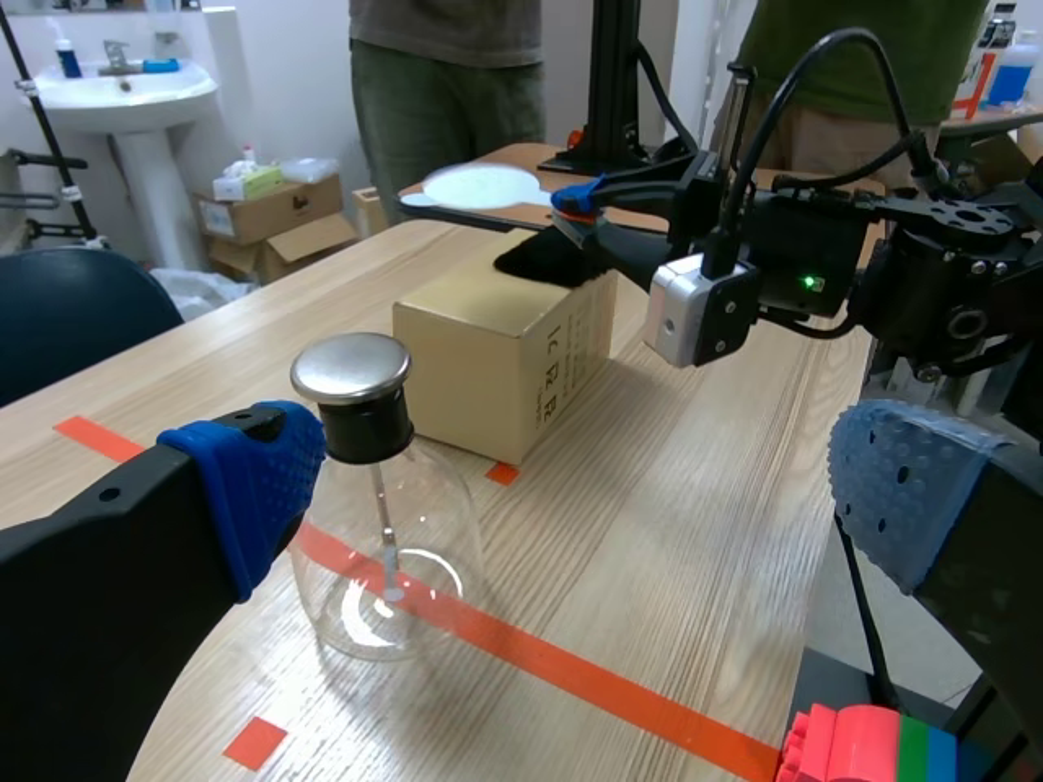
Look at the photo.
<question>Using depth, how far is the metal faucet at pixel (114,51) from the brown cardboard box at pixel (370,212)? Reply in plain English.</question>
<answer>The metal faucet at pixel (114,51) and the brown cardboard box at pixel (370,212) sit about 39.2 in from each other.</answer>
